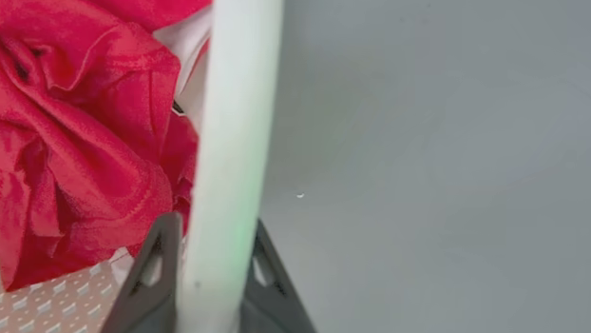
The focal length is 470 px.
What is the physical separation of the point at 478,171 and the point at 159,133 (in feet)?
0.54

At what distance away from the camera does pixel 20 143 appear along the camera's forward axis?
18.1 centimetres

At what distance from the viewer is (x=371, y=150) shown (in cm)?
25.7

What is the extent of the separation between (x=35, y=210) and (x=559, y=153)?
0.836 feet

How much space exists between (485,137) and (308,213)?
0.10 m

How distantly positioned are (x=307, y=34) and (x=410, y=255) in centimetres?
13.0

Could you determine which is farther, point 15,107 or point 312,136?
point 312,136

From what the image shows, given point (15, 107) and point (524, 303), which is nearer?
point (15, 107)

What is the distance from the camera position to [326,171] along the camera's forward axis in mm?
258

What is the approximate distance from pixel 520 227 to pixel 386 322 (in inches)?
3.37

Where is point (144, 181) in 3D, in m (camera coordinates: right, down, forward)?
(-0.067, 0.006, 0.203)

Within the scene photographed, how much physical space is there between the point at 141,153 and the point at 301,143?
0.283 feet

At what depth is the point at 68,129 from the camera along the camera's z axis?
0.19m

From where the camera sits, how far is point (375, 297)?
0.896 feet

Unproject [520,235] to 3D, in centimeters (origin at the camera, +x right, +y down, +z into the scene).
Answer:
(11.5, 3.7, 26.9)

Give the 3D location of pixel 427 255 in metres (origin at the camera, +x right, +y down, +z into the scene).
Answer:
(0.070, 0.048, 0.270)

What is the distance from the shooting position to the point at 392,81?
0.821 feet

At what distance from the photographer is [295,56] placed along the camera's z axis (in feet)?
0.81

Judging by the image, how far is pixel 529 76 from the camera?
253 millimetres

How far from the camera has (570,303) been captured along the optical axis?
10.96 inches

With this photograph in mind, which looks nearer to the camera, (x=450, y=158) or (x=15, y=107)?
(x=15, y=107)
